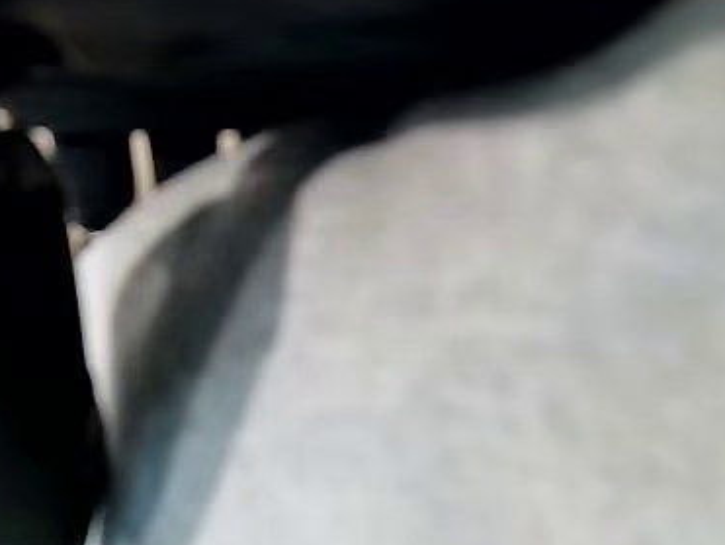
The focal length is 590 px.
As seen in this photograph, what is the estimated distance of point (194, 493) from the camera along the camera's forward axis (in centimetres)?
7.6

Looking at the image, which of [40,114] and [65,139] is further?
[65,139]

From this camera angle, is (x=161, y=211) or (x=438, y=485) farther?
(x=161, y=211)

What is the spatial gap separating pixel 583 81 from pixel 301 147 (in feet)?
0.112

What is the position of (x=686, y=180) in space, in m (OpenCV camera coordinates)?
(0.030, -0.009, 0.061)

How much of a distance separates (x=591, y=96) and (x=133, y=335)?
69 mm

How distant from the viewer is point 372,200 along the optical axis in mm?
74

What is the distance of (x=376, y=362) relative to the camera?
68 millimetres

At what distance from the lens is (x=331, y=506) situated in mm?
67

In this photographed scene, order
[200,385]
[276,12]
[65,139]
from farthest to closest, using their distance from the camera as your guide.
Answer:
[65,139], [200,385], [276,12]

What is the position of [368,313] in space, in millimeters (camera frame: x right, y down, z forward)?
(0, 5, 70)

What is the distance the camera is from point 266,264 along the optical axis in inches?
3.00

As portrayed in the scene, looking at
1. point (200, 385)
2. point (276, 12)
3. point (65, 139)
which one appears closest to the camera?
point (276, 12)

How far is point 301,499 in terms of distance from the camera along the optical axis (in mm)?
69

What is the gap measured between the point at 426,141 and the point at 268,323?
0.030 m

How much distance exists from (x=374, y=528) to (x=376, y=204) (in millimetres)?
36

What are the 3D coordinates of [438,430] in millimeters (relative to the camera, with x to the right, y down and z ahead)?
(8, 16, 64)

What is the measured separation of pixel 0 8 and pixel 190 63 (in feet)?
0.063

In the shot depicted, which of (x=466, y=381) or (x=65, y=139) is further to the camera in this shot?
(x=65, y=139)

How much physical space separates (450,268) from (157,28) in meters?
0.040

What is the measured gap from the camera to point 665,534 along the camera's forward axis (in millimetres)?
56

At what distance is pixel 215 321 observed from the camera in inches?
3.07

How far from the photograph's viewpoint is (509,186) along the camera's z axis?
0.068 m
